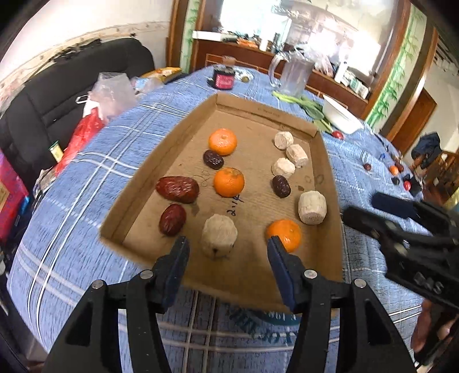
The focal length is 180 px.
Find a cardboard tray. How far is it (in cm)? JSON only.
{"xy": [241, 277], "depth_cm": 14.3}
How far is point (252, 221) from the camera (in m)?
0.179
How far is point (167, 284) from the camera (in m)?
0.068
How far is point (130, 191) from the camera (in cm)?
14.1
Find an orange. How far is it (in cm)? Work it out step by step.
Pixel: (228, 180)
Edges: (213, 182), (244, 182)
Apparent size = 244 − 213 = 31 px
Physical size ≈ 3.2 cm
Distance = focal length × physical size / apparent size = 180 × 3.2 / 31 = 18.6 cm
